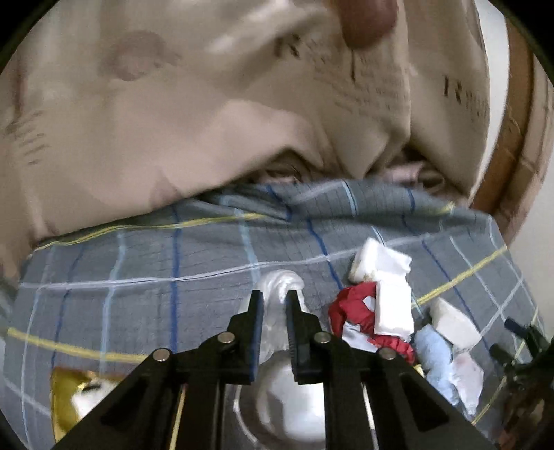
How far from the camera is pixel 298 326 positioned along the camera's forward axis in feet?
0.281

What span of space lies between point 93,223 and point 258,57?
0.366 meters

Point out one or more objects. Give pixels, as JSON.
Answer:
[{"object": "crumpled clear plastic bag", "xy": [281, 287]}, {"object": "steel bowl", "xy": [294, 412]}]

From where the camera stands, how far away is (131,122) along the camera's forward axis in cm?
19.8

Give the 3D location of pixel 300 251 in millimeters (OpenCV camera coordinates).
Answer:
(37, 18, 294)

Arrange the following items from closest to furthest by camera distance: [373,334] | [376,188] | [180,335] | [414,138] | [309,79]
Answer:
[373,334]
[180,335]
[309,79]
[376,188]
[414,138]

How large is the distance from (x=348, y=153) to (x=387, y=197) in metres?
0.091

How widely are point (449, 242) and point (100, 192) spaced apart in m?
0.632

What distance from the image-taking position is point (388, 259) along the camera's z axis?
9.74 inches

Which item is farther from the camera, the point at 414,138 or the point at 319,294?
the point at 414,138

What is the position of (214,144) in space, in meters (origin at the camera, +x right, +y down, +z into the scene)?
(-0.083, -0.133, 0.269)

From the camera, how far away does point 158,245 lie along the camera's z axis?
285 mm

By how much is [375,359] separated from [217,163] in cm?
29.1

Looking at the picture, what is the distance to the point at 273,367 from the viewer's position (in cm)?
15.5

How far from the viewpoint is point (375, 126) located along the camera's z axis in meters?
0.204

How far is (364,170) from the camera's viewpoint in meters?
0.289

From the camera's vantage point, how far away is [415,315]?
0.226m

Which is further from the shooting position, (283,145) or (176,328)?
(283,145)
